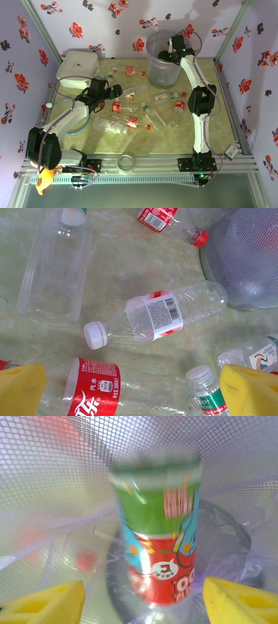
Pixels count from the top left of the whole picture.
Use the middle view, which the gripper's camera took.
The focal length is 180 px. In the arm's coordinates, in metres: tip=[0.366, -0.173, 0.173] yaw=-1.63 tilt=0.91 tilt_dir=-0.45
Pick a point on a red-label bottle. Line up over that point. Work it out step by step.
Red-label bottle: at (93, 393)
Spot straight below the gripper: (86, 361)
Error right in the picture ≈ 0.006 m
Error up in the picture ≈ -0.030 m
Picture right, in the arm's axes = (cos(yaw), sin(yaw)) = (cos(-1.63), sin(-1.63)) = (-0.059, -0.998)
Picture up, in the arm's axes = (-sin(yaw), cos(yaw)) = (0.998, -0.059)
Move = error right × picture right + error up × picture up = 0.006 × (-0.059, -0.998) + (-0.030) × (0.998, -0.059) = (-0.030, -0.004) m
Goal = tip + move = (0.366, -0.173) + (-0.030, -0.004) = (0.336, -0.177) m
Length of the move = √((-0.030)² + (-0.004)²) = 0.030 m
Lined up already (within 0.02 m)? 0.030 ≥ 0.02, so no
